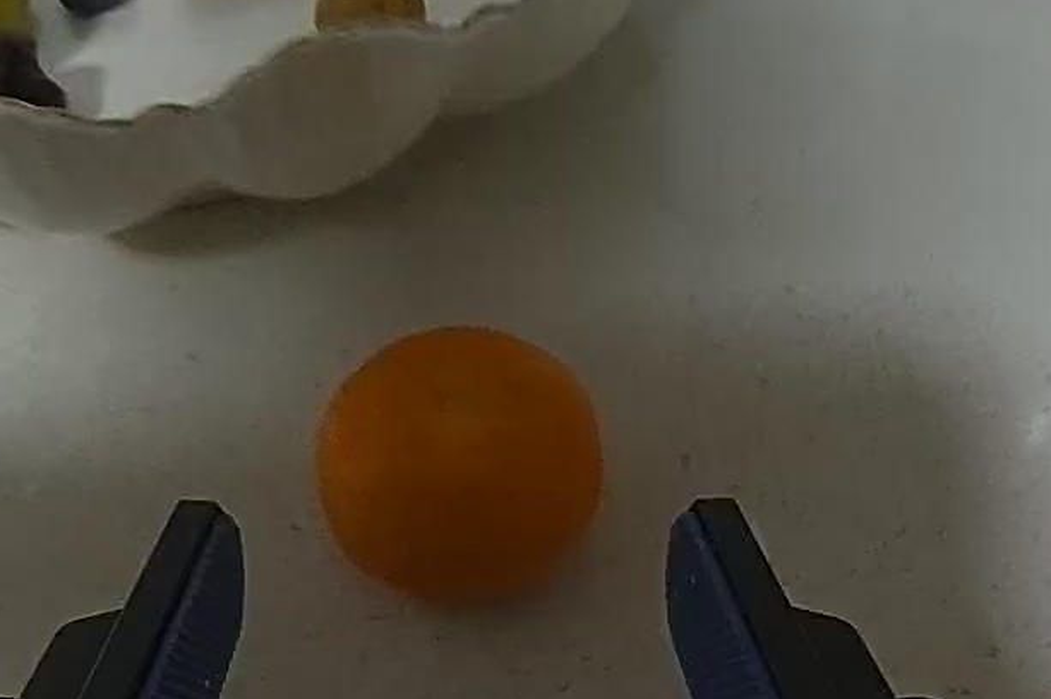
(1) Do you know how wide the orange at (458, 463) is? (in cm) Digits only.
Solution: 4.5
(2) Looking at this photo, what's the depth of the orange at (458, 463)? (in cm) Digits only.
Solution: 15.2
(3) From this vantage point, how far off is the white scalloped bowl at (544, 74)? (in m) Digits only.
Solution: 0.218
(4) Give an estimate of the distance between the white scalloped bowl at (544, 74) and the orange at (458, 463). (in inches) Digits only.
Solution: 3.8
